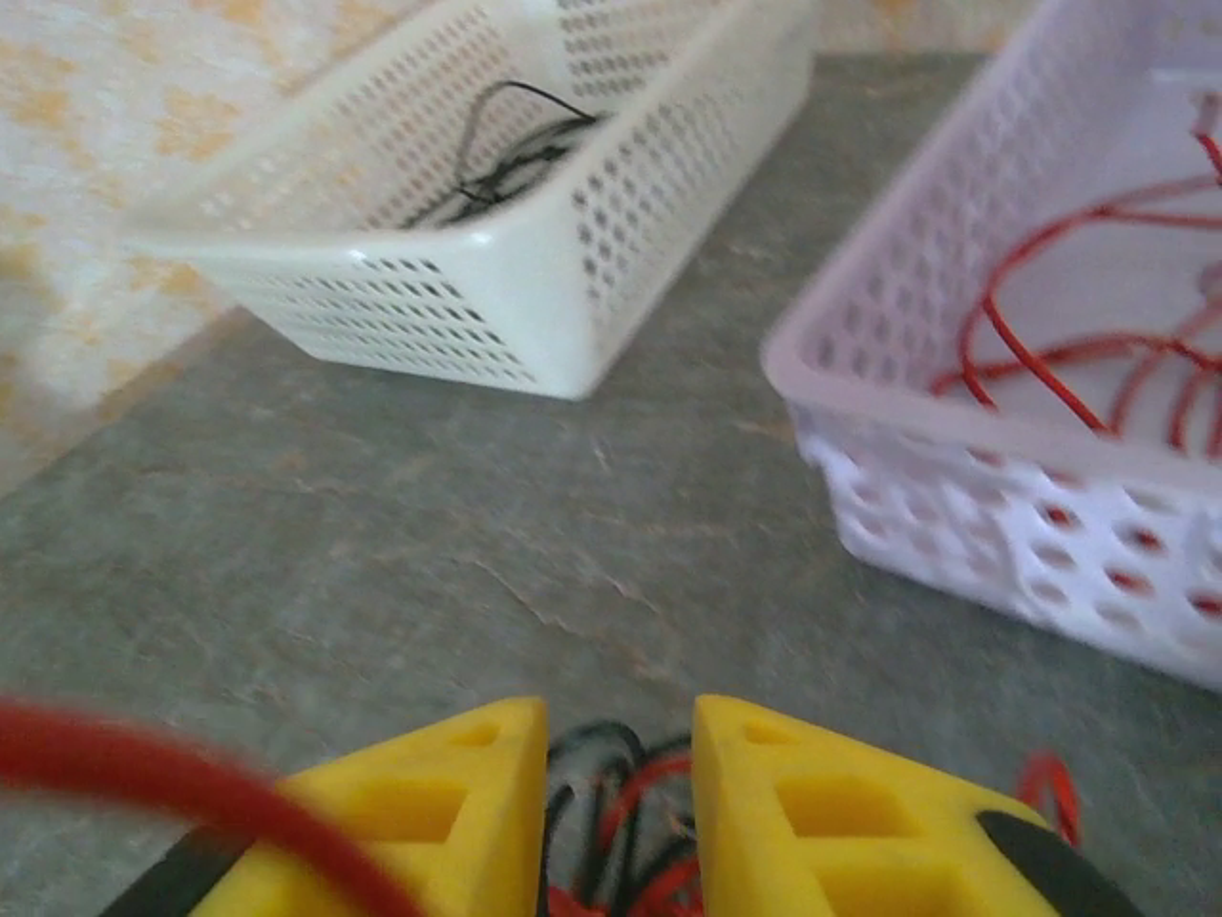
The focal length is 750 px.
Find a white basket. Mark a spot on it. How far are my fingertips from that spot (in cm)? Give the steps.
Where the fingertips would meet: at (621, 733), depth ≈ 9.3 cm
White basket: at (524, 297), depth ≈ 25.7 cm
Forward = object depth - fingertip depth = 25.7 - 9.3 = 16.4 cm
Right of the fingertips ≈ -3.3 cm
Down from the fingertips ≈ -8.8 cm
Total distance = √(forward² + right² + down²) = √(16.4² + (-3.3)² + (-8.8)²) = 18.9 cm
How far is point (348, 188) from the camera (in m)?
0.43
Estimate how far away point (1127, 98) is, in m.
0.33
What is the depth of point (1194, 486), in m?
0.12
